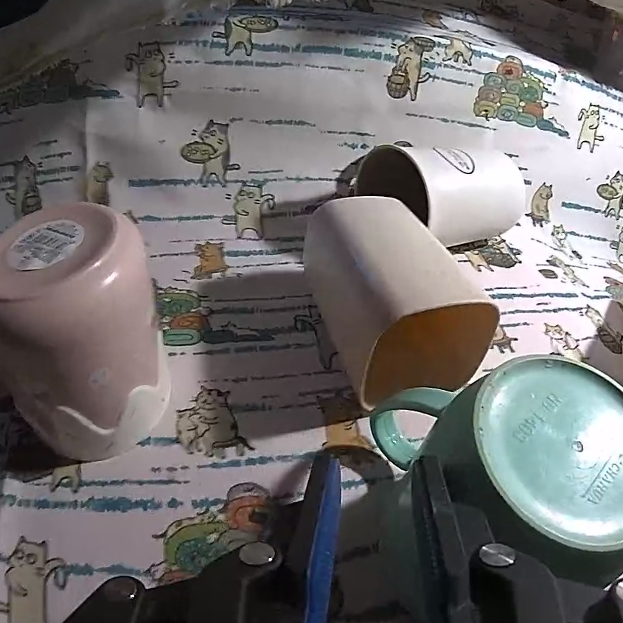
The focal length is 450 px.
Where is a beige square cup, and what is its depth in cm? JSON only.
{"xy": [405, 320], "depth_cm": 19.5}
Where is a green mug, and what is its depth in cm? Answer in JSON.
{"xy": [565, 470], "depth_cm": 11.8}
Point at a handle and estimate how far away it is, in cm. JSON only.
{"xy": [413, 399], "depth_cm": 18.6}
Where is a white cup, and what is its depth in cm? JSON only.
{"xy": [467, 197], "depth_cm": 28.8}
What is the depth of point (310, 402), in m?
0.226
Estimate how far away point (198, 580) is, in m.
0.070
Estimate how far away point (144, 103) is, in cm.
26.4
